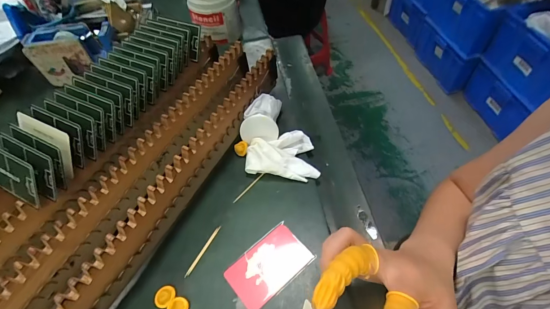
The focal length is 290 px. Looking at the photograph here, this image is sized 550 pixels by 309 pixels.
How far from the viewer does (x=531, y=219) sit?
0.724 feet

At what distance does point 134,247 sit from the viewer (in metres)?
0.29

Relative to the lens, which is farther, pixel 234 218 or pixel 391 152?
pixel 391 152

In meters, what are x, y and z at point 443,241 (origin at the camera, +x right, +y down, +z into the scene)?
(0.174, 0.090, 0.290)

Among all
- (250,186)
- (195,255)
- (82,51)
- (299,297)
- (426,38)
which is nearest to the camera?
(299,297)

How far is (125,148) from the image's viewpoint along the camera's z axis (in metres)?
0.38

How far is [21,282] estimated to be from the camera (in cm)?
26.3

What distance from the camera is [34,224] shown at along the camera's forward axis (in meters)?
0.31

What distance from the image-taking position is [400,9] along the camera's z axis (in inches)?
68.56

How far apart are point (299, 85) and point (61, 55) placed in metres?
0.39

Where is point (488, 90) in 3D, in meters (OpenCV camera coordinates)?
(1.010, -0.304, 1.330)

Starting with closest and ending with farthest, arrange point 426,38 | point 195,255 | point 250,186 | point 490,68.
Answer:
point 195,255 < point 250,186 < point 490,68 < point 426,38

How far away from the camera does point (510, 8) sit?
1178 mm

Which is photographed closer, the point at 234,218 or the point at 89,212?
the point at 89,212

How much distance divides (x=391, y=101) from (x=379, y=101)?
0.208 ft

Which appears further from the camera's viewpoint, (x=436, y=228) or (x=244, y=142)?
(x=244, y=142)

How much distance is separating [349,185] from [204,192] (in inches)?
7.72

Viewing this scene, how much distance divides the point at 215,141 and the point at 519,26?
1.38 meters

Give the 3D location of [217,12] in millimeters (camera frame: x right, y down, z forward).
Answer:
(-107, -263, 541)

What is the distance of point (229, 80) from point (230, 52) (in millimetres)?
39

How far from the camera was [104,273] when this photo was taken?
0.27 metres

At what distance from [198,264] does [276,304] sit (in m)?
0.10

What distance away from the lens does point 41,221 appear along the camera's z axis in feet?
1.02
